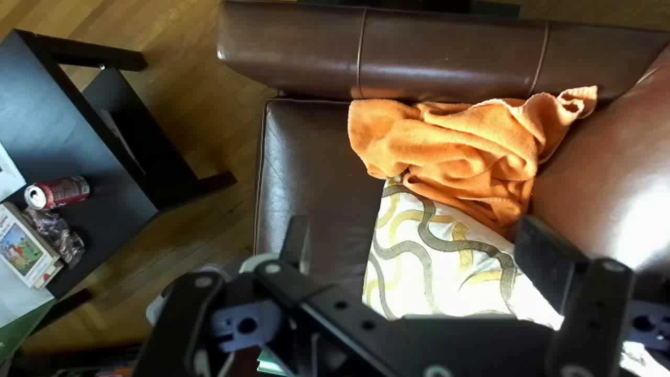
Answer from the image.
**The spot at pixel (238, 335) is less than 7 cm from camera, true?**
No.

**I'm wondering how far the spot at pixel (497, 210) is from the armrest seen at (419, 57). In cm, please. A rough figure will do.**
Approximately 30 cm.

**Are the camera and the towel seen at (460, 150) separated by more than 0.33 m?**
Yes.

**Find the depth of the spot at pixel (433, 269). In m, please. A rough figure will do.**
The spot at pixel (433, 269) sits about 0.64 m away.

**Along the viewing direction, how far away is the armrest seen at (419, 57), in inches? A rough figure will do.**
The camera is 24 in from the armrest seen at (419, 57).

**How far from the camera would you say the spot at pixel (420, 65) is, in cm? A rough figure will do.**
It's about 60 cm away.

